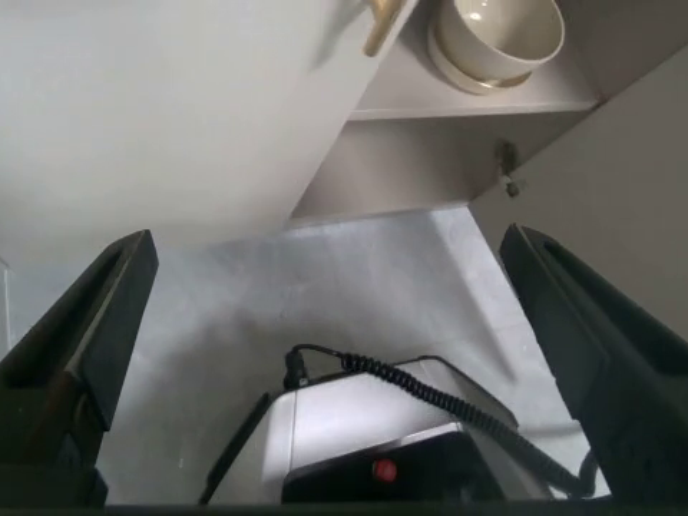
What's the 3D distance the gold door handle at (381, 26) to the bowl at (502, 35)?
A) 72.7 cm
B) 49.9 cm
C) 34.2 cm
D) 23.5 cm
C
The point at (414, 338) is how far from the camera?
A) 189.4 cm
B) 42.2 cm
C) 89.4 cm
C
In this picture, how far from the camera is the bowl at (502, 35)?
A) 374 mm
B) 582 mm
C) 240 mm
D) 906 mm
B
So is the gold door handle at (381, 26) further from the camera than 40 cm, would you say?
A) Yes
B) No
B
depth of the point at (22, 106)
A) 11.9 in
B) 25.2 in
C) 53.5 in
A
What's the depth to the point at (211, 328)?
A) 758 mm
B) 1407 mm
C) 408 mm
A
